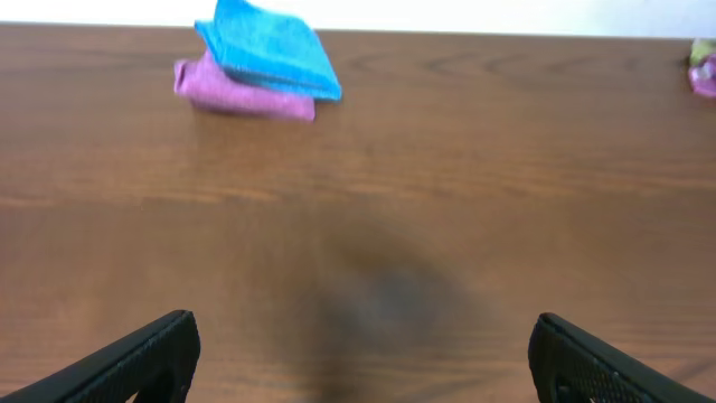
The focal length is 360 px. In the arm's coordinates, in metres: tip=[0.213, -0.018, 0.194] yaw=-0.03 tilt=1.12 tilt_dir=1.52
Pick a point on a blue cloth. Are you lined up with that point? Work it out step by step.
Blue cloth: at (266, 50)
Going straight down, the gripper lands: below the picture
Error right in the picture ≈ -0.104 m
Error up in the picture ≈ 0.368 m
Picture right, in the arm's axes = (cos(yaw), sin(yaw)) = (cos(-0.03), sin(-0.03)) = (1.000, -0.030)
Picture up, in the arm's axes = (-sin(yaw), cos(yaw)) = (0.030, 1.000)
Move = error right * picture right + error up * picture up = -0.104 * (1.000, -0.030) + 0.368 * (0.030, 1.000) = (-0.093, 0.371) m
Target = tip + move = (0.213, -0.018) + (-0.093, 0.371) = (0.120, 0.353) m
Distance to move = sqrt((-0.093)^2 + 0.371^2) = 0.382 m
Lined up (within 0.02 m)? 0.382 >= 0.02, so no
